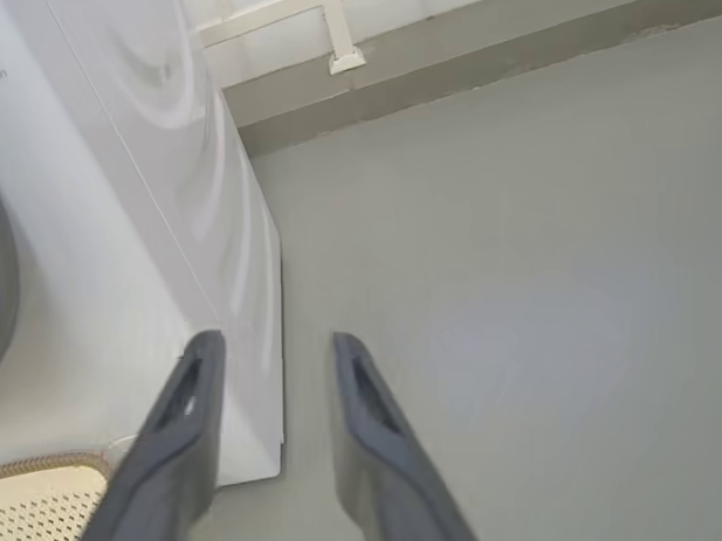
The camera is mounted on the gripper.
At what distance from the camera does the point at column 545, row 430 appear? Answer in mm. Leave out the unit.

545

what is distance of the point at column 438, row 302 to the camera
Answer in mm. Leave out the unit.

706

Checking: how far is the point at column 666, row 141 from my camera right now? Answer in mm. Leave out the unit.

846

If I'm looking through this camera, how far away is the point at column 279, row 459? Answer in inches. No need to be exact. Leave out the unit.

21

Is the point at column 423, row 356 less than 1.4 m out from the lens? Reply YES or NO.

YES.

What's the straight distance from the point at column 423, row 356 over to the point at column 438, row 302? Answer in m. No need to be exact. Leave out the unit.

0.09

